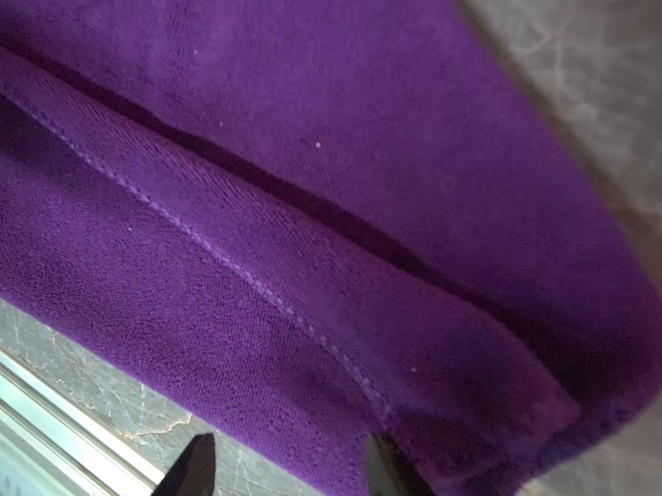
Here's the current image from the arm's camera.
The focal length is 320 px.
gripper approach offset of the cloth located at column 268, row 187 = 4.2 centimeters
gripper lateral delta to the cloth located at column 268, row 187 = 0.7 centimeters to the left
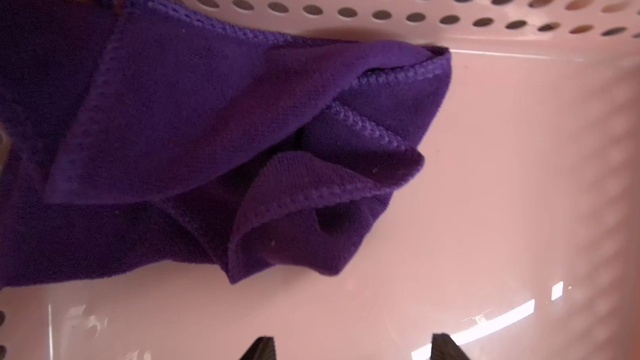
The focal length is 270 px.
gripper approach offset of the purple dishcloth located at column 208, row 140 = 3.1 centimeters
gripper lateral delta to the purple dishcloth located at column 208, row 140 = 5.2 centimeters to the left
